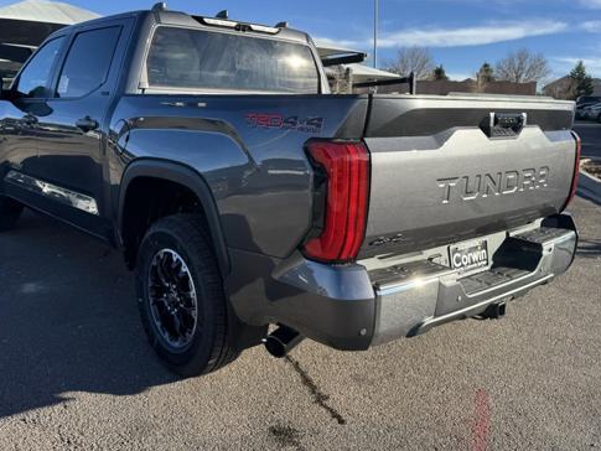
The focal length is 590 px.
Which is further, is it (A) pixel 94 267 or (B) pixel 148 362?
(A) pixel 94 267

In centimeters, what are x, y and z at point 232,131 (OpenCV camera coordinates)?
(-31, -43, 268)

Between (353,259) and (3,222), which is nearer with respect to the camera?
(353,259)

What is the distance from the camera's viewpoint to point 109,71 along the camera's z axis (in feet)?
12.6

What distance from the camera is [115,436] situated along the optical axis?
2.77 meters

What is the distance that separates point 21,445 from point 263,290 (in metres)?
1.31

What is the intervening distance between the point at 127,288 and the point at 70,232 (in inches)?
83.1

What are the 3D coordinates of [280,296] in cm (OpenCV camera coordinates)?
(-9, 30, 253)

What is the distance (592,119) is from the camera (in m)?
42.3

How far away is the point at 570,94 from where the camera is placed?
56.8m

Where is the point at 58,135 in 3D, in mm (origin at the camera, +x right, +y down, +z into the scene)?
(-1809, -673, 4335)

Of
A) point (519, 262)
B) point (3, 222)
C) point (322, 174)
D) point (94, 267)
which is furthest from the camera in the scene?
point (3, 222)

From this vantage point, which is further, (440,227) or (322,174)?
(440,227)

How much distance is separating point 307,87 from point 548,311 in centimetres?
253

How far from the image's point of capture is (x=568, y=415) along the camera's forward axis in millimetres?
3030

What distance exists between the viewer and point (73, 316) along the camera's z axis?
4.09 metres

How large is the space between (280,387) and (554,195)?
191 cm

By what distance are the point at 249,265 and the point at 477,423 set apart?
1.38m

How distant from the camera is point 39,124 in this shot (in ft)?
15.3

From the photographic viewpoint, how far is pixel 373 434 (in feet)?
9.30

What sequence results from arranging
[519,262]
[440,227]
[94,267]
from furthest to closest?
1. [94,267]
2. [519,262]
3. [440,227]

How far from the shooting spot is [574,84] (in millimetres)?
65383

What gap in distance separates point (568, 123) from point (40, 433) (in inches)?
130
